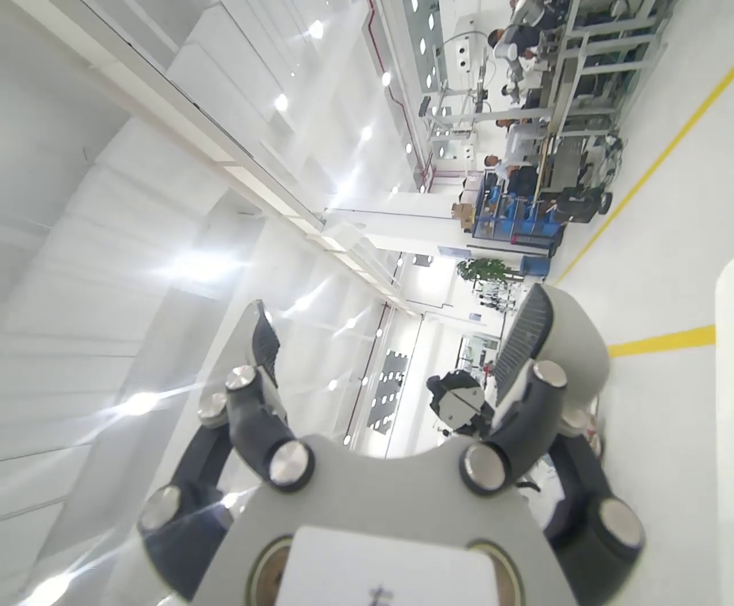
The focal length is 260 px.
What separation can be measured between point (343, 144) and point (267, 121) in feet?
6.007

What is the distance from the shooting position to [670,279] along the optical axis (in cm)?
163.4

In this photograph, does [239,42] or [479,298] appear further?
[479,298]

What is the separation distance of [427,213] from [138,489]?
6.958 metres

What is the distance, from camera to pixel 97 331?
11.990 feet

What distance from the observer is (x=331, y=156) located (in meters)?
5.697

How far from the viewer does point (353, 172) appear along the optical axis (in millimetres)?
6400

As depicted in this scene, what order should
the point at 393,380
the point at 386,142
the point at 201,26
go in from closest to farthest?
the point at 201,26 → the point at 386,142 → the point at 393,380

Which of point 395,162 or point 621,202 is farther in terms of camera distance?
point 395,162

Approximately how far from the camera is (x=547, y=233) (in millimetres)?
4543

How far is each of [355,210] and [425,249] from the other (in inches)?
82.78

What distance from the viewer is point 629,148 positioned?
2.675 metres

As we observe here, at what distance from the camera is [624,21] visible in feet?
8.181

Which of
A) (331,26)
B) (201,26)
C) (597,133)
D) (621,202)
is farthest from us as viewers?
(331,26)

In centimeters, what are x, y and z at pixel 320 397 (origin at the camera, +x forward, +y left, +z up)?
(662.8, 178.7, -297.6)

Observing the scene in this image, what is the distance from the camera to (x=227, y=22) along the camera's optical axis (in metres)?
3.819

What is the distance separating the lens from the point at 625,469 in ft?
5.387

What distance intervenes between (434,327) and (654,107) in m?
6.724

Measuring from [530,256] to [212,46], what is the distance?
20.264 feet

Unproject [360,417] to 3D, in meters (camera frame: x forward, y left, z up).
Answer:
(7.820, 0.877, -4.109)

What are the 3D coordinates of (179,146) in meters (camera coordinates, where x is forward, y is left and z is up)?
(3.890, 3.179, 2.078)

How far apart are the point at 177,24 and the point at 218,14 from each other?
2.136ft

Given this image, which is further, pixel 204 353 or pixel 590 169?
pixel 204 353
